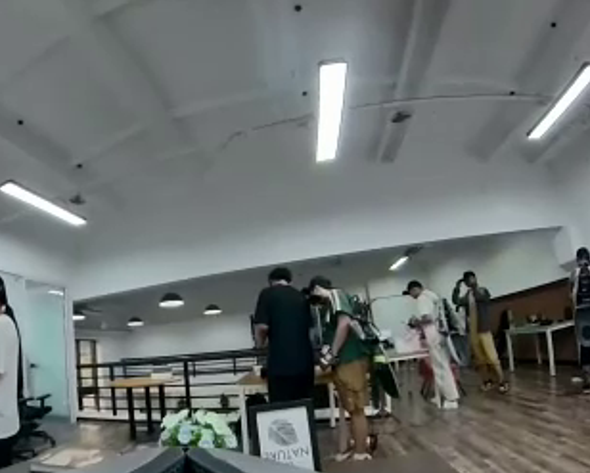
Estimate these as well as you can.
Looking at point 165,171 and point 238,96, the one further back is point 165,171.
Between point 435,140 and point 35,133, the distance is 5.10 m.
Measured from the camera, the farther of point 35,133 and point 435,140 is point 435,140.
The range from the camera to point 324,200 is 4.19 m.
